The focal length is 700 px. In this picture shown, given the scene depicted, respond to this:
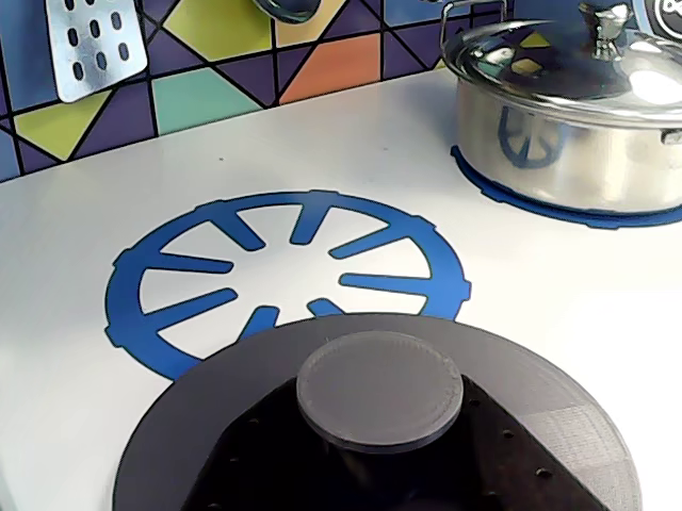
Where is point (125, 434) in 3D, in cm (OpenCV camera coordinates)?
(-5.1, 3.9, 14.4)

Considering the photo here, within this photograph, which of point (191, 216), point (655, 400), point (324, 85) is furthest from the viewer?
point (324, 85)

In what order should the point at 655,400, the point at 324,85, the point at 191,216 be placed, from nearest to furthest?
1. the point at 655,400
2. the point at 191,216
3. the point at 324,85

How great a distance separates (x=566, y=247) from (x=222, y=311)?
0.10 m

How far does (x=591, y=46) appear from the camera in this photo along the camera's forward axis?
230 mm

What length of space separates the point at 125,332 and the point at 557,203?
0.14 m

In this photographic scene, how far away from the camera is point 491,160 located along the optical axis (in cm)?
23.2

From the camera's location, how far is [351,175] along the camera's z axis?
0.832 feet

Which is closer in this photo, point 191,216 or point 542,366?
point 542,366

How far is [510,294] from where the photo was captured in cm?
18.7

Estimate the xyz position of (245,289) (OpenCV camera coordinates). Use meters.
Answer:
(-0.033, 0.010, 0.191)

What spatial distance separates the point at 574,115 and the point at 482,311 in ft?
0.22

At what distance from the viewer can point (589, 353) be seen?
0.17 metres

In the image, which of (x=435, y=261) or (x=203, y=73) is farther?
(x=203, y=73)

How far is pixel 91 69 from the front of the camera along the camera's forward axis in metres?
0.24

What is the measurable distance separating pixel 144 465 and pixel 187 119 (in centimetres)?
19.0

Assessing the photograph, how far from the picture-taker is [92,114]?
268 mm

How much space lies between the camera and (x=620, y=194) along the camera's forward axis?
21.2 cm

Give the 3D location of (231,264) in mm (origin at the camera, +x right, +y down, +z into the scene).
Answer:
(-39, 4, 202)

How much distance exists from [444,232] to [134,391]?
0.10 meters

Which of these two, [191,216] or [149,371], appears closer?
[149,371]

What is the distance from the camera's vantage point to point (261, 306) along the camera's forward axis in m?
0.18

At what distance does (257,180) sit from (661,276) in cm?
13.9
